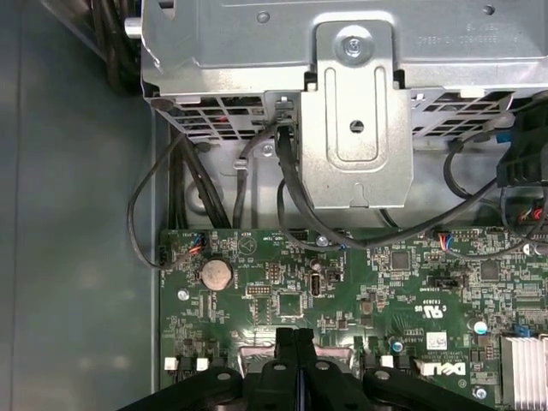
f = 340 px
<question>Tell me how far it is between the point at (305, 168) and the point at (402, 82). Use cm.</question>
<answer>6.0 centimetres.</answer>
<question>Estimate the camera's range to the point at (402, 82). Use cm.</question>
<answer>15.3 centimetres.</answer>
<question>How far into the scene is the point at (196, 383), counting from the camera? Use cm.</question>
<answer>10.2 centimetres.</answer>
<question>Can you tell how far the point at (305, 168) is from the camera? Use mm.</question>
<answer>149 millimetres.</answer>
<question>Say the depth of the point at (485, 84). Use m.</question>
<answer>0.151 metres.</answer>
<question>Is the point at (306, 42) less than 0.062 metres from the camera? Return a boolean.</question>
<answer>False</answer>
